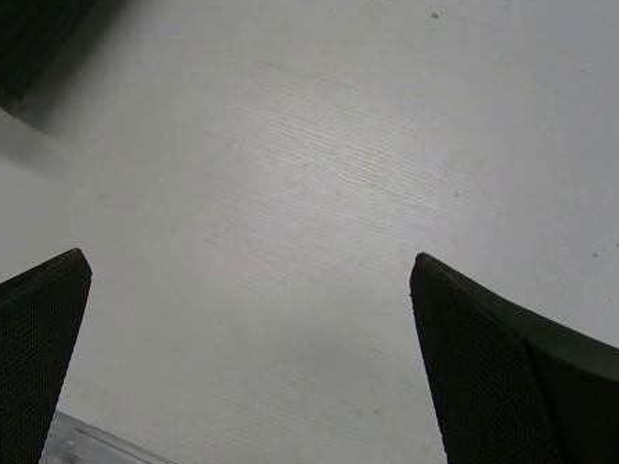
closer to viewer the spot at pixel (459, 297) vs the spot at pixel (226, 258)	the spot at pixel (459, 297)
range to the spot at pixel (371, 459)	48.2 centimeters
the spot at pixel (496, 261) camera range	49.6 centimeters
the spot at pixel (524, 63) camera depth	51.7 centimeters
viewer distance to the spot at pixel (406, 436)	48.3 centimeters
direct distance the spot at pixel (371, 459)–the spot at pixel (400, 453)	2.5 centimeters
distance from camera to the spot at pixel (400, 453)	48.2 centimeters
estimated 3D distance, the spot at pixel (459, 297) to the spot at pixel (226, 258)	41.1 centimeters
